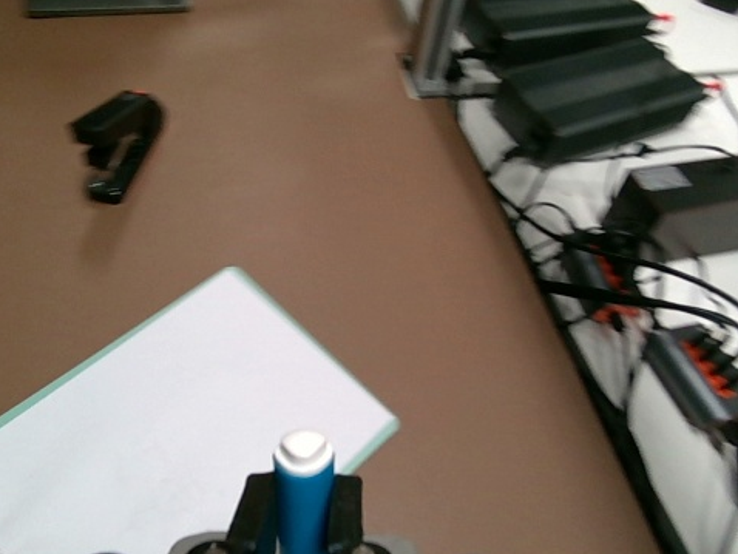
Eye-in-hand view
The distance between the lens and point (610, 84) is 75 cm.
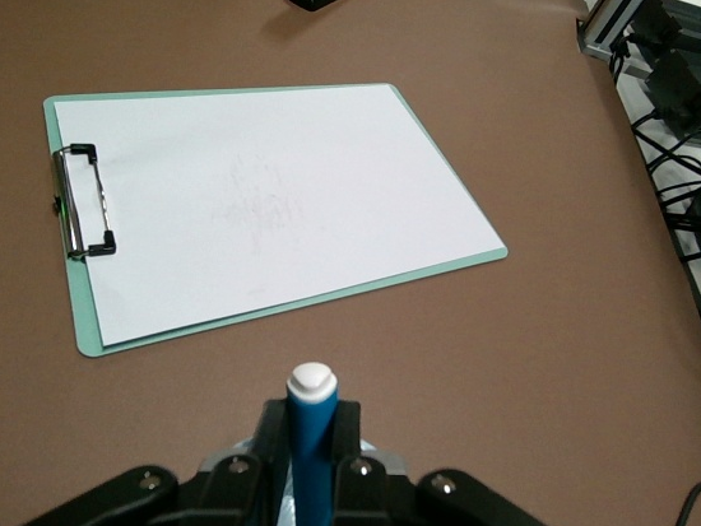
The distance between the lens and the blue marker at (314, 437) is 15 cm.
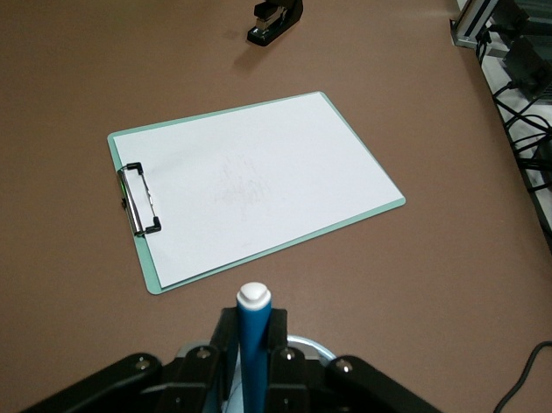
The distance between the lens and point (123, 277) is 32 cm.
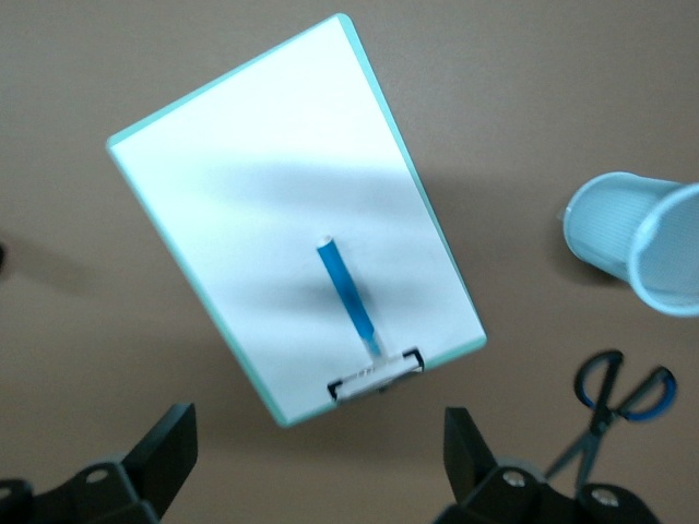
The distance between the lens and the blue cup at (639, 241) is 27 cm.
